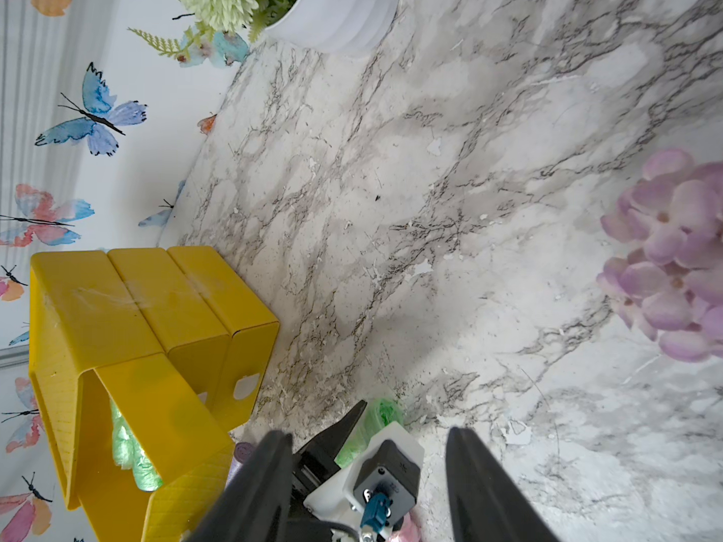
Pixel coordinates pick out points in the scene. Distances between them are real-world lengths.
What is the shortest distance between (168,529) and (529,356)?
317 millimetres

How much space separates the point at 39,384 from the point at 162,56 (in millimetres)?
432

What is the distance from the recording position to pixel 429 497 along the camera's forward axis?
35.5 centimetres

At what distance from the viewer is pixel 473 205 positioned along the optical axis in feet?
0.981

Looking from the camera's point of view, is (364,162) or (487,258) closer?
(487,258)

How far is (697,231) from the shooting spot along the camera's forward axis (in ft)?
0.445

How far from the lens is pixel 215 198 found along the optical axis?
1.854 feet

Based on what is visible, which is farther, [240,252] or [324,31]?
[240,252]

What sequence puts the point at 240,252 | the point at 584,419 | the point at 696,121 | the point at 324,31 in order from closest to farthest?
1. the point at 696,121
2. the point at 584,419
3. the point at 324,31
4. the point at 240,252

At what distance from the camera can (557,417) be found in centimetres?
27.3

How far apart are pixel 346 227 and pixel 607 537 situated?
1.090 ft

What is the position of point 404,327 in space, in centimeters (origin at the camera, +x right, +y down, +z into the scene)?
(4.5, 5.3, 35.4)

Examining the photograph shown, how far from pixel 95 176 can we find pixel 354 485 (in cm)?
58.3

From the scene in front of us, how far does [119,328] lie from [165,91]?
1.050ft

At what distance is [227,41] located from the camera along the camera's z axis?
1.510 feet

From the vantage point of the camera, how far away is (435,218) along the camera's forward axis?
0.322 meters

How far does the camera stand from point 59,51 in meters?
0.380

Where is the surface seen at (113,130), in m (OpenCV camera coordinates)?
(-0.362, -0.191, 0.487)

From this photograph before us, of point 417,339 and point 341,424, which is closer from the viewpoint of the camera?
point 341,424

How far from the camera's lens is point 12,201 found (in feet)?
1.644

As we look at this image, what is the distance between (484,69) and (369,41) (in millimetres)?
121

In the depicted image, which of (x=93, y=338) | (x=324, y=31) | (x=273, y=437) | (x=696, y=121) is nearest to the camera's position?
(x=273, y=437)

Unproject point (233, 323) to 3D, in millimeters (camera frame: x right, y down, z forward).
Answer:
(-160, 61, 431)
